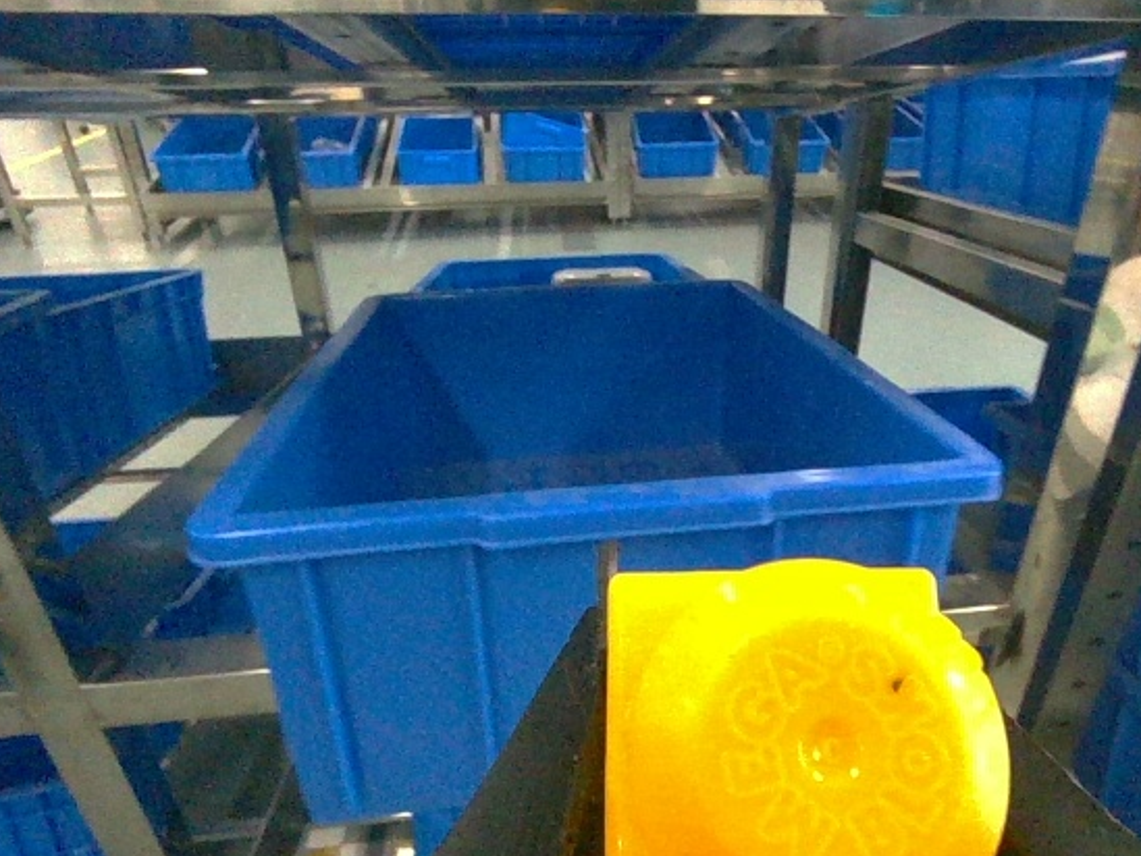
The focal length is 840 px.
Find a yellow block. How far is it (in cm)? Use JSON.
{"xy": [807, 746], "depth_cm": 6.2}
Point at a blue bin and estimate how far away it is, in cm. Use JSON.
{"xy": [410, 547], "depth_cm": 32.8}
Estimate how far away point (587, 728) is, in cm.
7.2
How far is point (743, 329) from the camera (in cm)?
77.6
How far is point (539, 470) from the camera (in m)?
0.813
